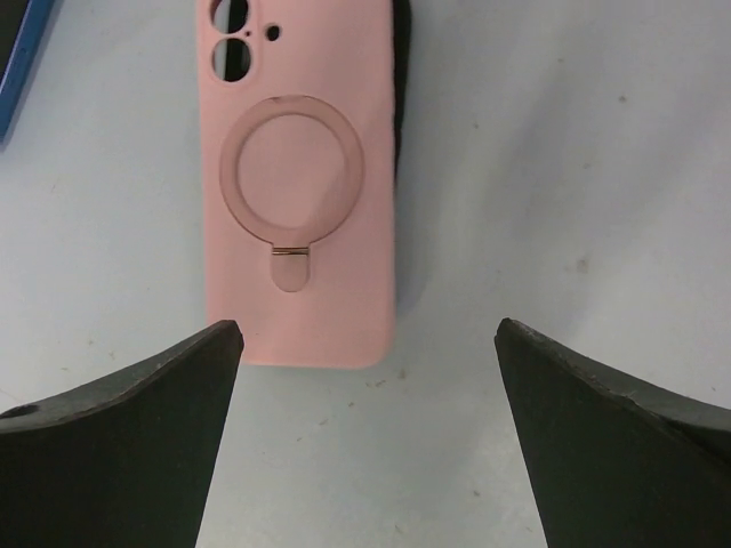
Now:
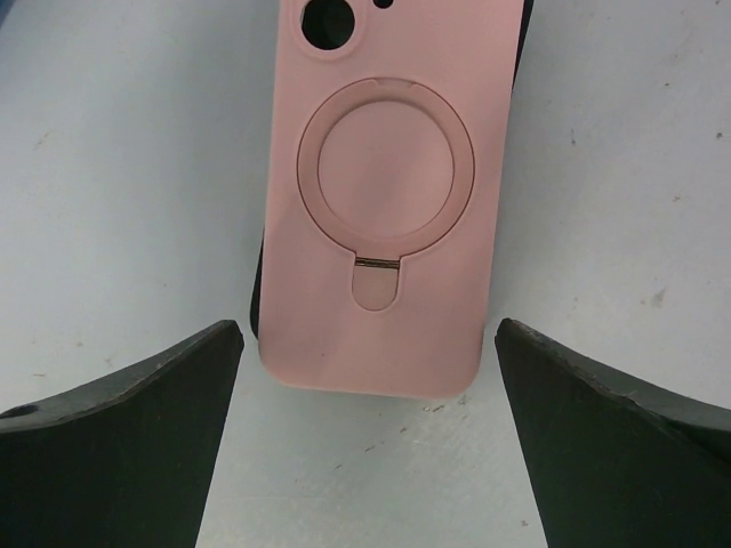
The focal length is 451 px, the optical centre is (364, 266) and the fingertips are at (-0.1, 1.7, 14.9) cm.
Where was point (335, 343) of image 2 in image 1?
[266, 323]
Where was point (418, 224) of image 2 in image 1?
[320, 214]
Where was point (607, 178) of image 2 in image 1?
[513, 154]
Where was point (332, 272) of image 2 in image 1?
[255, 262]
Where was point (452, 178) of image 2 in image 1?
[346, 170]
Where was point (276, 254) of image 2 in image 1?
[212, 251]
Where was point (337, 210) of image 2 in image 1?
[255, 210]
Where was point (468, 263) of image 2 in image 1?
[369, 243]
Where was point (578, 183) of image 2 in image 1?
[485, 161]
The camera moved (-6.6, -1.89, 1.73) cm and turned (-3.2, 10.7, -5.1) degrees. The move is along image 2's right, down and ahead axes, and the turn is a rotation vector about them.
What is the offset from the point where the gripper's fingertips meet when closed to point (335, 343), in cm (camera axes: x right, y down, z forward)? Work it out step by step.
In image 1: (266, 323)
Lens distortion: small
Corrected for the turn = (266, 323) rotated by (3.2, -10.7, 5.1) degrees = (170, 287)
Parallax in x = 170 - 335 = -165 px
Pixels from centre = 170 - 364 = -194 px
Depth = (focal length * move right - pixels from centre * move ahead) / parallax = (451 * (-6.6) - (-194) * 1.73) / (-165) = (-2976.6 - (-335.62)) / (-165) = -2640.98 / (-165) = 16.0 cm
Right of the camera = (x - centre x) * depth / focal length = (335 - 364) * 16.0 / 451 = -1.0 cm
Down from the camera = (y - centre y) * depth / focal length = (343 - 266) * 16.0 / 451 = 2.7 cm
Offset = (right, down, depth) - fingertips = (-1.0, 2.7, 16.0) - (-0.1, 1.7, 14.9) = (-0.9, 1.0, 1.1) cm
Between the fingers? maybe
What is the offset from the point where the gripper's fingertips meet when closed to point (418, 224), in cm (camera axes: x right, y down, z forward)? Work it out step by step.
In image 1: (320, 214)
Lens distortion: small
Corrected for the turn = (320, 214) rotated by (3.2, -10.7, 5.1) degrees = (238, 178)
Parallax in x = 238 - 418 = -180 px
Pixels from centre = 238 - 364 = -126 px
Depth = (focal length * move right - pixels from centre * move ahead) / parallax = (451 * (-6.6) - (-126) * 1.73) / (-180) = (-2976.6 - (-217.98)) / (-180) = -2758.62 / (-180) = 15.3 cm
Right of the camera = (x - centre x) * depth / focal length = (418 - 364) * 15.3 / 451 = 1.8 cm
Down from the camera = (y - centre y) * depth / focal length = (224 - 266) * 15.3 / 451 = -1.4 cm
Offset = (right, down, depth) - fingertips = (1.8, -1.4, 15.3) - (-0.1, 1.7, 14.9) = (1.9, -3.1, 0.4) cm
Between the fingers? no
